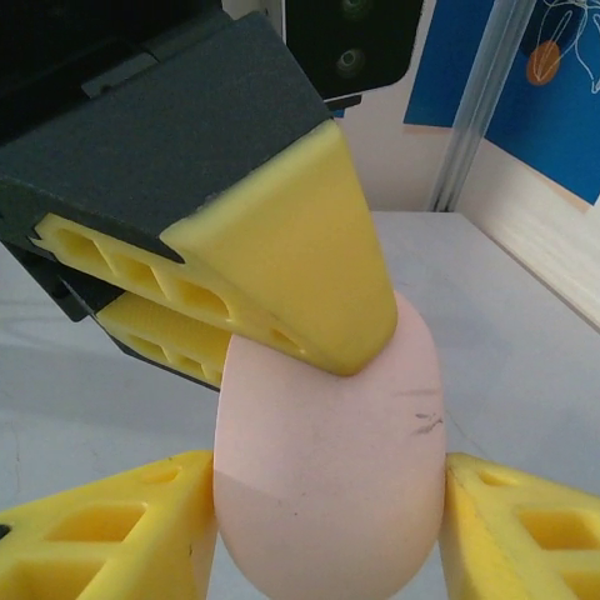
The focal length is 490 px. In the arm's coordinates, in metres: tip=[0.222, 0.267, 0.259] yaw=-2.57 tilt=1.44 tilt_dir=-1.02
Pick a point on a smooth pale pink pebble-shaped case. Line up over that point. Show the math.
Smooth pale pink pebble-shaped case: pixel (330, 436)
Going straight down, the gripper lands at: (328, 475)
Gap right in the picture ~ -0.003 m
Gap up in the picture ~ -0.006 m (as if seen from straight overhead; perspective puts the point's pixel above the landing spot)
Picture right, in the arm's axes = (cos(yaw), sin(yaw)) = (cos(-2.57), sin(-2.57)) = (-0.841, -0.541)
Picture up, in the arm's axes = (-sin(yaw), cos(yaw)) = (0.541, -0.841)
Move = gap right * picture right + gap up * picture up = -0.003 * (-0.841, -0.541) + (-0.006) * (0.541, -0.841) = (-0.001, 0.007) m
New position = tip + move = (0.222, 0.267) + (-0.001, 0.007) = (0.221, 0.274) m
Distance to move = sqrt((-0.001)**2 + 0.007**2) = 0.007 m
Lined up before moving (within 0.02 m)? 0.007 < 0.02, so yes
